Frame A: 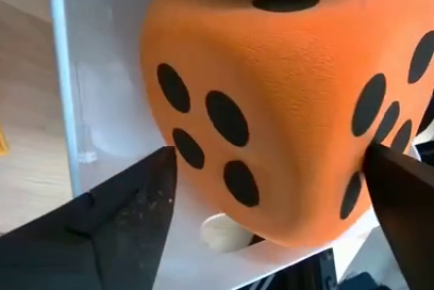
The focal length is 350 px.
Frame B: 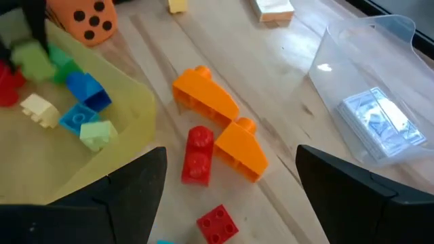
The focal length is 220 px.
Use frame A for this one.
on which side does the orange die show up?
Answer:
right
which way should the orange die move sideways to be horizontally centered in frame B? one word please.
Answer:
right
